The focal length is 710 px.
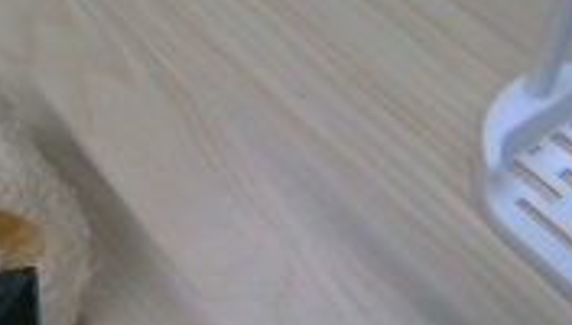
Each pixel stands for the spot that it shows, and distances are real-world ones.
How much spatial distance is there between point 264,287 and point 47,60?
0.116 meters

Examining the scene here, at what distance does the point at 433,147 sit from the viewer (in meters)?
0.211

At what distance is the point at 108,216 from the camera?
19.6 centimetres

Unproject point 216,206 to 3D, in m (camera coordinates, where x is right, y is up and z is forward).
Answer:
(-0.020, -0.013, 0.198)

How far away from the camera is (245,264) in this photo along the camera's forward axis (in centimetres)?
18.5

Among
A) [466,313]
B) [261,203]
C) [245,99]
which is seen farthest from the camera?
[245,99]

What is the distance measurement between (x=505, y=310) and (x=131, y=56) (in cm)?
14.4

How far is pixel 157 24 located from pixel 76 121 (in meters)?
0.051

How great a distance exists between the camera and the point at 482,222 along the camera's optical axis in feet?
0.632

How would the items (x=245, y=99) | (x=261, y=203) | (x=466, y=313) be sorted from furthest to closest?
(x=245, y=99)
(x=261, y=203)
(x=466, y=313)

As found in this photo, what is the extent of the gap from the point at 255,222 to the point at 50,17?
118 millimetres

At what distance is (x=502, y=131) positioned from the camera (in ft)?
0.638

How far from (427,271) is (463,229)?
1.7 cm

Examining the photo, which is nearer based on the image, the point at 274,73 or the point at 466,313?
the point at 466,313

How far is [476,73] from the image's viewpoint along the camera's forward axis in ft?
0.760

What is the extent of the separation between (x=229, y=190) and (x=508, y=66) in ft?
0.330

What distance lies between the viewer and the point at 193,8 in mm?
256

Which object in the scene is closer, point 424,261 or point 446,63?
point 424,261

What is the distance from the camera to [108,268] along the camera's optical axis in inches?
7.28

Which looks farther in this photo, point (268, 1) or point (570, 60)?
point (268, 1)

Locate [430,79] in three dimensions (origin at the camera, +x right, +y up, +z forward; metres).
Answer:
(0.046, 0.026, 0.230)

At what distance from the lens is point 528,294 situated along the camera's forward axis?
17.8 centimetres

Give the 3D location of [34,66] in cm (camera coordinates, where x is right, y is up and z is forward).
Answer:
(-8.4, 3.1, 23.8)
